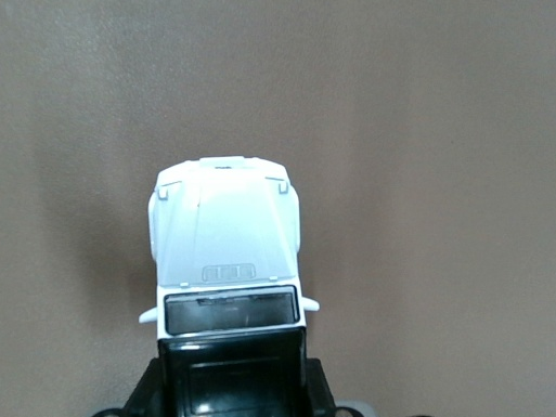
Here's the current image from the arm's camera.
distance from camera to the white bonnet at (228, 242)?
about 5.1 inches
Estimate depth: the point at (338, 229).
about 7.0 inches
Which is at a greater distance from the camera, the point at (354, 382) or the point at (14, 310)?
the point at (354, 382)
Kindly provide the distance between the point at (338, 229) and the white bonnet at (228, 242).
about 2.5 inches
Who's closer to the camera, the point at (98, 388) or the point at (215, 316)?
the point at (215, 316)
